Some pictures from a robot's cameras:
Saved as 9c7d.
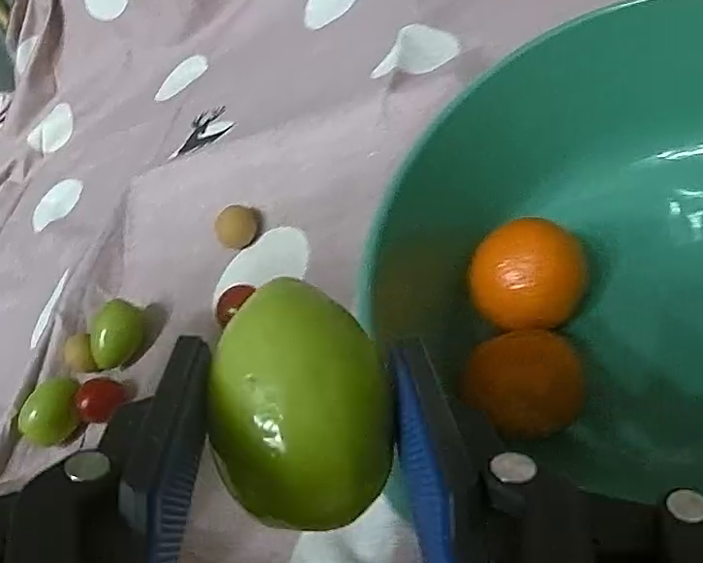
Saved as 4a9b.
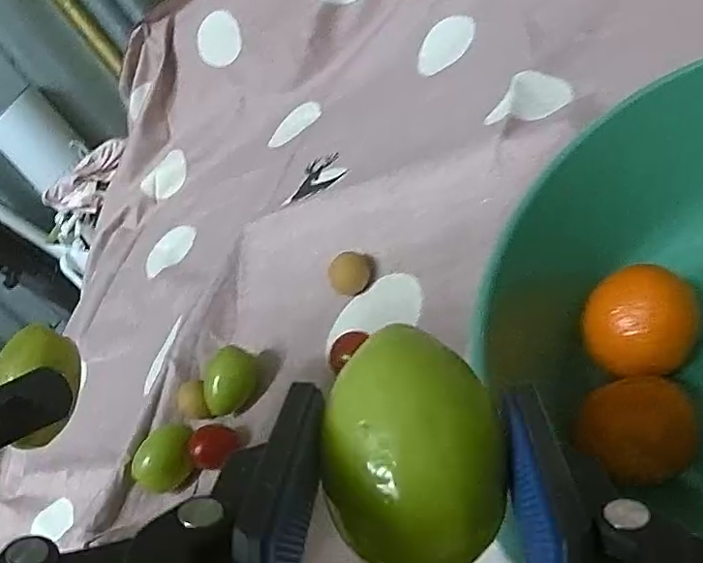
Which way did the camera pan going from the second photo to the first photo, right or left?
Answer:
right
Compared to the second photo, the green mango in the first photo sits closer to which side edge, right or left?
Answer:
left
